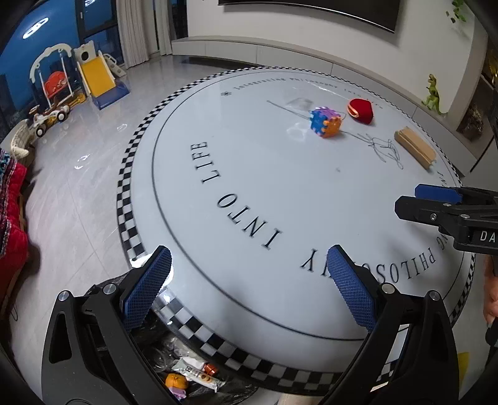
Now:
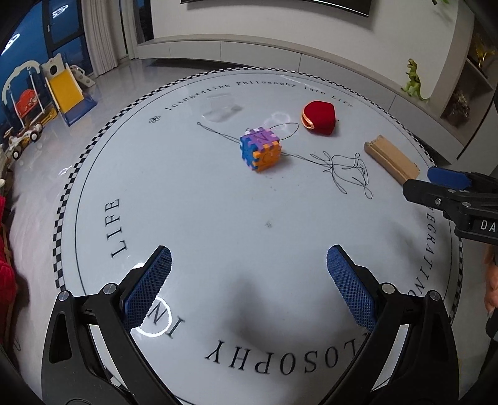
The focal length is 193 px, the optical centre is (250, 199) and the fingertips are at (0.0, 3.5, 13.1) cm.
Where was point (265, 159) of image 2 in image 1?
[330, 128]
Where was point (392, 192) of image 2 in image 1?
[417, 167]
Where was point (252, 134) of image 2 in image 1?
[321, 109]
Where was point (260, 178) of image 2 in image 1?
[325, 142]
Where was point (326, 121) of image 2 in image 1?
[367, 113]
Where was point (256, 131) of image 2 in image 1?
[323, 108]
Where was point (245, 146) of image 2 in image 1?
[316, 117]
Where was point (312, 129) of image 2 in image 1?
[356, 118]
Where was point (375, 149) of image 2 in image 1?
[403, 136]
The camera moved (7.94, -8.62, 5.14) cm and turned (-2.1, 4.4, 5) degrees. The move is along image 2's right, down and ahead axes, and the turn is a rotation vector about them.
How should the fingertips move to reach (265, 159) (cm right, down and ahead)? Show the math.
Match in image 1: (330, 128)
Lens distortion: too large to triangulate
Depth ~ 23.2 cm
Right of the camera = (x - centre x) * depth / focal length = (265 - 250) * 23.2 / 193 = 1.8 cm
Down from the camera = (y - centre y) * depth / focal length = (159 - 199) * 23.2 / 193 = -4.8 cm
From the fingertips = (right, down, depth) - fingertips = (1.8, -4.8, 23.2) - (0.0, 3.5, 13.1) = (1.8, -8.3, 10.1) cm
If I closed now, would that point be between the fingertips? no
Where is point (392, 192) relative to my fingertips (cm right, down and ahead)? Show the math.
Match in image 1: (417, 167)
Lens distortion: too large to triangulate
Depth ~ 24.3 cm
Right of the camera ~ 22.4 cm
Down from the camera ~ -1.1 cm
From the fingertips = (right, down, depth) - fingertips = (22.4, -1.1, 24.3) - (0.0, 3.5, 13.1) = (22.4, -4.6, 11.2) cm
If I closed now, would that point be between the fingertips? no
